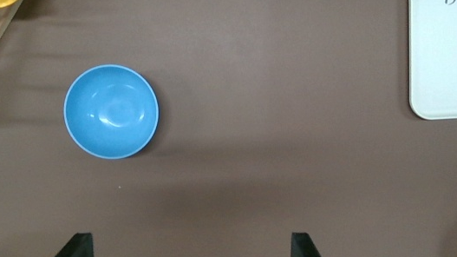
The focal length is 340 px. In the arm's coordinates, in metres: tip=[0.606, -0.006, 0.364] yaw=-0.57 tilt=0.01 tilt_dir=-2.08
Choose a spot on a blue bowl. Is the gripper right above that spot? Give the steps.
Blue bowl: pixel (110, 108)
Spot straight below the gripper: (208, 128)
Offset right in the image: about -0.148 m
Offset up in the image: about 0.036 m
Image right, in the arm's axes = (cos(yaw), sin(yaw)) = (cos(-0.57), sin(-0.57)) = (0.842, -0.540)
Image up, in the arm's axes = (-sin(yaw), cos(yaw)) = (0.540, 0.842)
Move = offset right * image right + offset up * image up = -0.148 * (0.842, -0.540) + 0.036 * (0.540, 0.842) = (-0.105, 0.110) m
New position = tip + move = (0.606, -0.006) + (-0.105, 0.110) = (0.501, 0.104) m
Distance to move = sqrt((-0.105)^2 + 0.110^2) = 0.152 m
Lined up (within 0.02 m)? 0.152 >= 0.02, so no
